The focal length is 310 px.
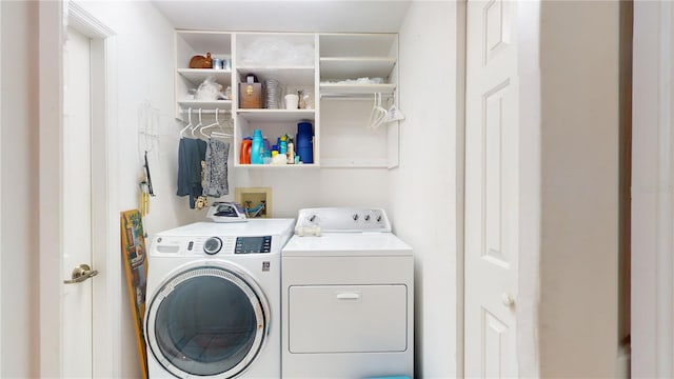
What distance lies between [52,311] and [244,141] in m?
2.10

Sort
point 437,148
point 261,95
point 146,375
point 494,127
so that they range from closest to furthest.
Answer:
point 494,127
point 437,148
point 146,375
point 261,95

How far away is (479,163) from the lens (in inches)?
42.9

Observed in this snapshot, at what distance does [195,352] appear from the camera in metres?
1.69

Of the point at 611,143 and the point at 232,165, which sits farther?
the point at 232,165

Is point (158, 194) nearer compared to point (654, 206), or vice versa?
point (654, 206)

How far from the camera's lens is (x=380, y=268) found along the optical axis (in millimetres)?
1651

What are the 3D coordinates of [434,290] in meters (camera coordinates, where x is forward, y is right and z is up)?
(1.47, 0.46, -0.48)

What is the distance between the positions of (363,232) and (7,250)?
2.12m

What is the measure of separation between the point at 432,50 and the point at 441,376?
1.50 meters

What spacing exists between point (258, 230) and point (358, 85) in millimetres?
1265

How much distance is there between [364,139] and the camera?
2.64 metres

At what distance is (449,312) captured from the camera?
4.23 feet

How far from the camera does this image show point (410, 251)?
1.67 m

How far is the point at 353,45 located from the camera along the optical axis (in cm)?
244

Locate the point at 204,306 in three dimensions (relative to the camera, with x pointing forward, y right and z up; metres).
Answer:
(1.71, -0.73, -0.65)

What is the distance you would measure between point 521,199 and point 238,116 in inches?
89.1

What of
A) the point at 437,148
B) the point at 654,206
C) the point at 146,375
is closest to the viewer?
the point at 654,206

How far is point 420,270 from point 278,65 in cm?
171

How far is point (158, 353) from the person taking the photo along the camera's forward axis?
163 cm

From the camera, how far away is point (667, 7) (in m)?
0.24

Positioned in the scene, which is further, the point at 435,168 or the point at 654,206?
the point at 435,168

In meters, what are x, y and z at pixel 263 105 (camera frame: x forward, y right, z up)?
(2.32, -0.55, 0.63)
